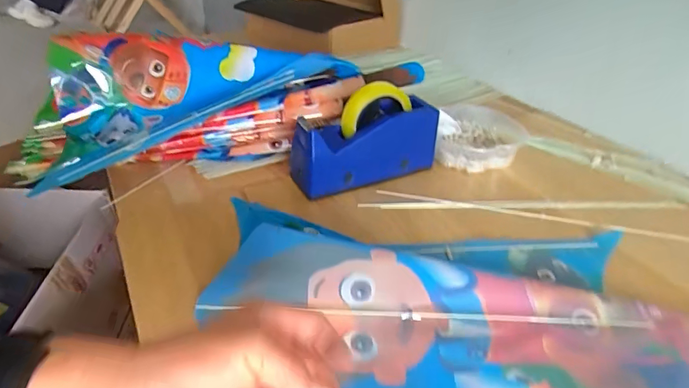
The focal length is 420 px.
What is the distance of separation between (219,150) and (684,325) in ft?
1.938

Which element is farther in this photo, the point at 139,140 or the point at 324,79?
the point at 324,79

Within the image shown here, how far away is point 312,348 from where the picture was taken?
27.3 cm

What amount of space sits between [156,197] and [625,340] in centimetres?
55.0

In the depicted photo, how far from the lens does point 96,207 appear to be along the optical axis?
682 mm

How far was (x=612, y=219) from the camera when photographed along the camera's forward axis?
563mm

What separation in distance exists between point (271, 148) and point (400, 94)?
0.208m

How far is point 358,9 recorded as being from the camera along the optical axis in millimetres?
1321

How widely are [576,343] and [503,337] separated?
2.44 inches

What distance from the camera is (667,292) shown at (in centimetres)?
45.8

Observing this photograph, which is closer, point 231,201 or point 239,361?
point 239,361

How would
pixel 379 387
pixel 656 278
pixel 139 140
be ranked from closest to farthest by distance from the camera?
pixel 379 387 < pixel 656 278 < pixel 139 140

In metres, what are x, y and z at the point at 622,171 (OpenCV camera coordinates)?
(0.428, -0.034, 0.651)

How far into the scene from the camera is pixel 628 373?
35.2 centimetres

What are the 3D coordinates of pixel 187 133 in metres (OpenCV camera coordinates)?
(-0.220, -0.085, 0.594)

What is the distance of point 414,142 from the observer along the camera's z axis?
570 mm

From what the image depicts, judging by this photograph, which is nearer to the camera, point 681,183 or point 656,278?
point 656,278

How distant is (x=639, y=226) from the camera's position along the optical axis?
1.819 ft

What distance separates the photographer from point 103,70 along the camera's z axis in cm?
57.8

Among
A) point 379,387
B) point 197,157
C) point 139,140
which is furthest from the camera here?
point 197,157

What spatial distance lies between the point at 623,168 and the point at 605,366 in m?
0.413

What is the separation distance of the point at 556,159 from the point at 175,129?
22.49 inches

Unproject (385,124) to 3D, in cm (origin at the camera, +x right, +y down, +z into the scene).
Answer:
(5.2, -8.8, 53.5)
